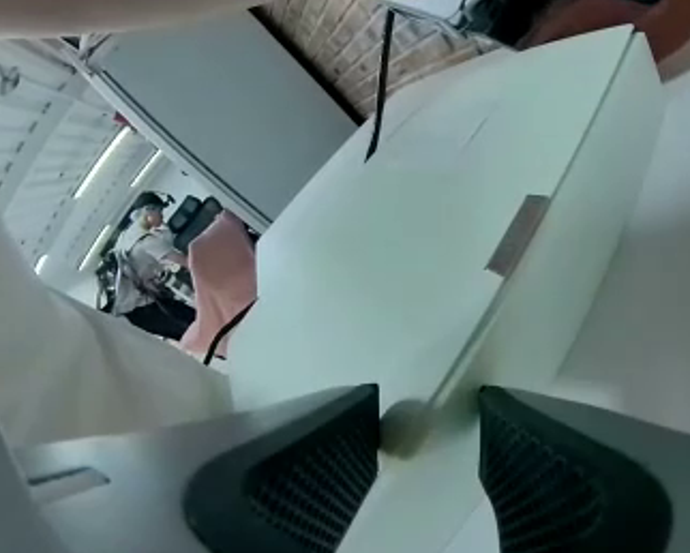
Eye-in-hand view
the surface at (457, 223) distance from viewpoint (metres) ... 0.132
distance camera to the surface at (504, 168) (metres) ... 0.127
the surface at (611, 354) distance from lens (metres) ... 0.107
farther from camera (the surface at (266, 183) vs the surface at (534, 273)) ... surface at (266, 183)
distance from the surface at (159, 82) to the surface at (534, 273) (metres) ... 1.267
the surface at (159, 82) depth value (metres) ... 0.951
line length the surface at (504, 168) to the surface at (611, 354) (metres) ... 0.097
